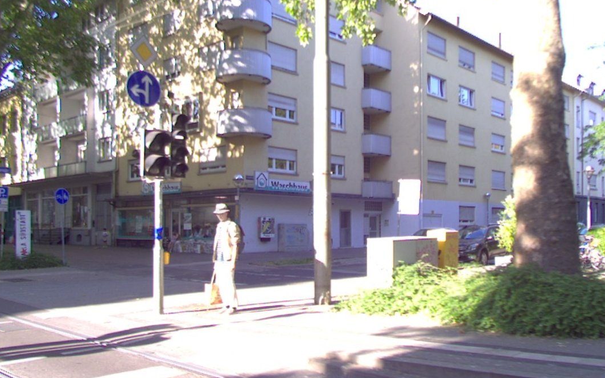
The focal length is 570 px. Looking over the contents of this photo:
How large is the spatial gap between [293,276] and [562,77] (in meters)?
11.2

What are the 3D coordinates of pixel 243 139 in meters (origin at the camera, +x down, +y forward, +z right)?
(-2.38, 28.83, -2.92)

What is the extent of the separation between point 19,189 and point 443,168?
33676mm

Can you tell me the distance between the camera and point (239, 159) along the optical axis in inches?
1135

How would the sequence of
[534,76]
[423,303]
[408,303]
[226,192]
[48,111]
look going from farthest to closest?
[48,111], [226,192], [408,303], [423,303], [534,76]

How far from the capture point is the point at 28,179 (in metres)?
47.9

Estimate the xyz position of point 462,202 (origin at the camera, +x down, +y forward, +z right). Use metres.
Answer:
(0.93, 38.94, 11.17)

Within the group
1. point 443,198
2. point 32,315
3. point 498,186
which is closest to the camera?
point 32,315

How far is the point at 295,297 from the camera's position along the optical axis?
38.1 feet

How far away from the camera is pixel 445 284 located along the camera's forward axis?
8.30 meters

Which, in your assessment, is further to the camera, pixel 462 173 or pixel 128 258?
pixel 462 173

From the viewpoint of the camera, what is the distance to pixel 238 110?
1089 inches

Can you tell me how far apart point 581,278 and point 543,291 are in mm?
443

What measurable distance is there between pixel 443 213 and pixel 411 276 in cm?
2893

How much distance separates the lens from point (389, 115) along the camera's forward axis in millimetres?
36850

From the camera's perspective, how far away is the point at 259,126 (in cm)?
2796

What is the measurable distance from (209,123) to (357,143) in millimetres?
9543

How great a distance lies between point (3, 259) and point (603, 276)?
20490 millimetres

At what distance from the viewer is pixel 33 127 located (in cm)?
4583

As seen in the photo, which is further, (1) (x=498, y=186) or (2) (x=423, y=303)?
(1) (x=498, y=186)

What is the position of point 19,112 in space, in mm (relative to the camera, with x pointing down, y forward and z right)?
(-6206, 49157, -23635)

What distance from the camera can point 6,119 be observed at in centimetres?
5113

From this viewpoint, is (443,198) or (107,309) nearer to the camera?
(107,309)
